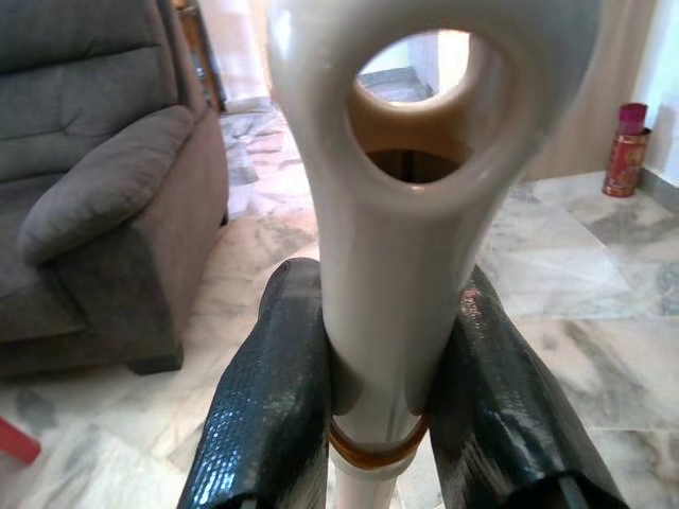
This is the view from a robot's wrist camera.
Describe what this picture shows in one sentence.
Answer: A gripper with two dark, shiny fingers is around a cream handle with a hole through its top, in a room with a grey sofa and a marble-patterned floor.
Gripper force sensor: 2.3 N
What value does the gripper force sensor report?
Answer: 2.3 N
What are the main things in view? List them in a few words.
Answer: Cream handle, black gripper fingers, grey sofa, red can, marble-patterned floor
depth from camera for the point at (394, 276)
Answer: 2.3 in
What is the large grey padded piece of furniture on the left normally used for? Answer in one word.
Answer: Sitting
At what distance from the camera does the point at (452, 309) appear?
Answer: 2.5 in
